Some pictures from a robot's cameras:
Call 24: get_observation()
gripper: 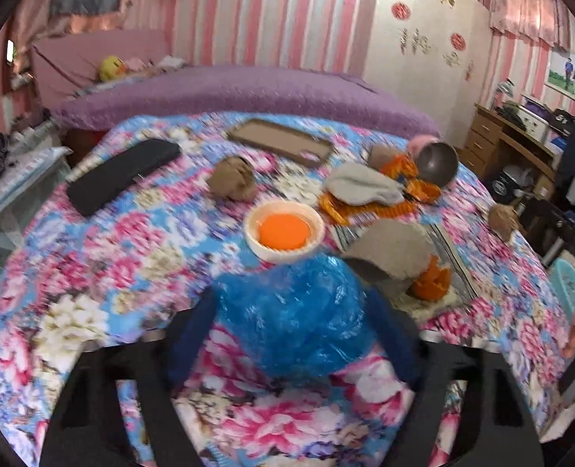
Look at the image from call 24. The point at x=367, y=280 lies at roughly 14.4 cm from the camera.
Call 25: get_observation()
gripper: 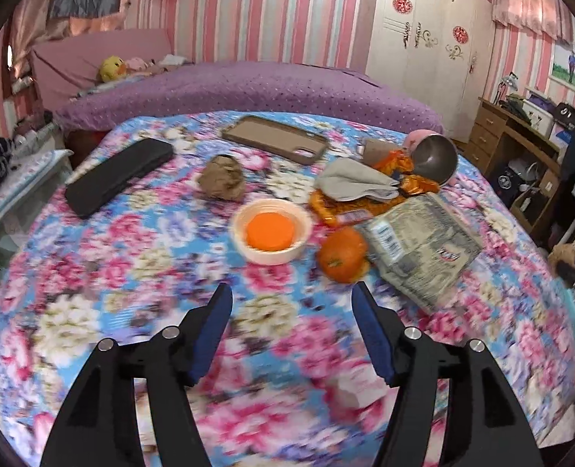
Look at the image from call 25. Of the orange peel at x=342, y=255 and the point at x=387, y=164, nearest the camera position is the orange peel at x=342, y=255.
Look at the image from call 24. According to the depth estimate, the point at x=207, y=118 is 36.1 cm from the camera.
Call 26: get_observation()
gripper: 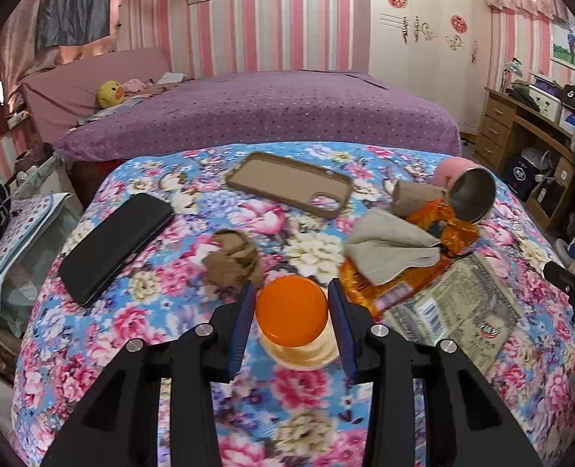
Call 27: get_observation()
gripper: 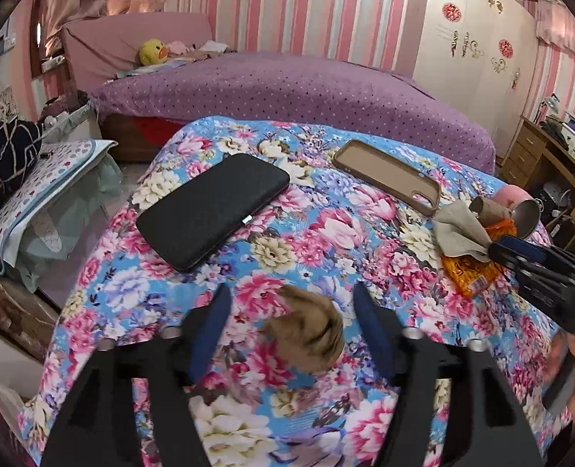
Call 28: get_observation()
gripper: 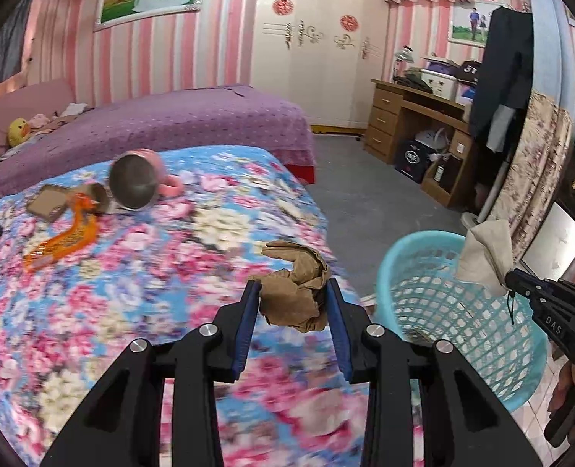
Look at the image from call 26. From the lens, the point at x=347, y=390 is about 12.1 cm away.
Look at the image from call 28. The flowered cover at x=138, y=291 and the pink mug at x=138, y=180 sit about 17.3 cm from each other.
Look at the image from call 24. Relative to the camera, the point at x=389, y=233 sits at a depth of 15.2 cm.
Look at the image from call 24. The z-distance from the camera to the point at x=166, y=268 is 15.2 cm.
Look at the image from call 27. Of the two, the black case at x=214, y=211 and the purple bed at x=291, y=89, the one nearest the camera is the black case.
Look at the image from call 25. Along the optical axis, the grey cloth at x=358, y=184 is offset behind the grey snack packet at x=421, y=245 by 3.6 cm.
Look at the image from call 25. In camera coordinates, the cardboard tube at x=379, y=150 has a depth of 23.9 cm.
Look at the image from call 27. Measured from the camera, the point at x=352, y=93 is 75.9 cm away.
